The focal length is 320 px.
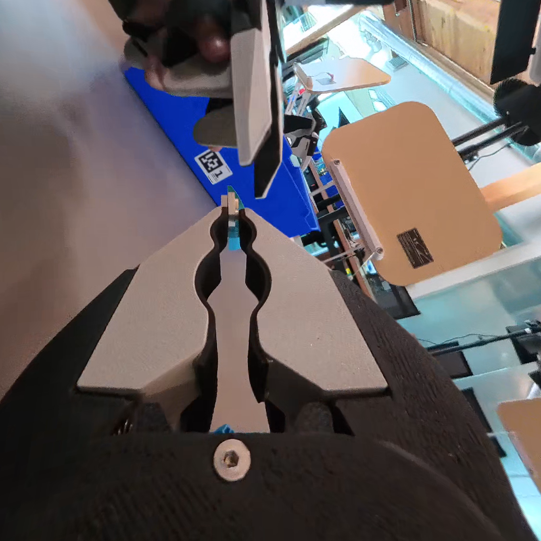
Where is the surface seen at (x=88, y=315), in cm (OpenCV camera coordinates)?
(-4.7, 1.1, 7.8)

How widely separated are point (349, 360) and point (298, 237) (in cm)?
82.8

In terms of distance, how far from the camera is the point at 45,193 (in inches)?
6.43

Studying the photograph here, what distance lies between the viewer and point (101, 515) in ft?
0.150

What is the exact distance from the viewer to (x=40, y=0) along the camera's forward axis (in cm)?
21.5

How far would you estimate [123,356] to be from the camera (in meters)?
0.070

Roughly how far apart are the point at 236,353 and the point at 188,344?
0.243 meters

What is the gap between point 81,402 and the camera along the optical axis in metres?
0.061

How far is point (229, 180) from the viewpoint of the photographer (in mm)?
376

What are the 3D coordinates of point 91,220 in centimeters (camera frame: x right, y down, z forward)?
(-11.6, -3.3, 19.0)

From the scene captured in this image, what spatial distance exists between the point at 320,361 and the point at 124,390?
1.63 inches

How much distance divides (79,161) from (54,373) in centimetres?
18.4

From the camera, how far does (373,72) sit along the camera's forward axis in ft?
3.111

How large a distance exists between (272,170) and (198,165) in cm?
22.1

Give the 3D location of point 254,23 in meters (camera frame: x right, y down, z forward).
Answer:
(-0.008, -0.120, 0.143)

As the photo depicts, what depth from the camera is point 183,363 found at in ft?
0.228

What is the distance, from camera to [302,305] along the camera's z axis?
8.6 centimetres

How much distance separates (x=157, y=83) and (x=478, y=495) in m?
0.243
